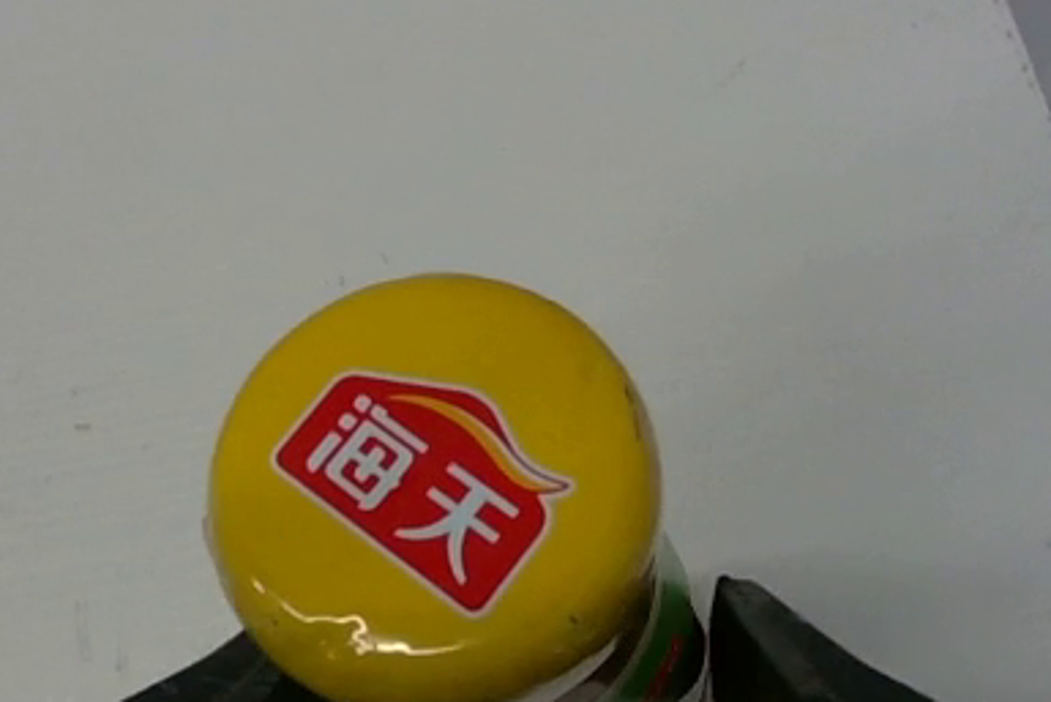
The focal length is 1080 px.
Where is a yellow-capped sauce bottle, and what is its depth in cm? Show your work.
Location: (435, 509)
Endpoints: (241, 618), (659, 513)
Apparent size = √((659 − 241)² + (618 − 513)²) = 431 px
True size ≈ 2.8 cm
Depth = focal length × true size / apparent size = 1080 × 2.8 / 431 = 7.0 cm
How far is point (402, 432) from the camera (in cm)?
7.2
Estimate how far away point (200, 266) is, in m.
0.297
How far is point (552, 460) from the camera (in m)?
0.070
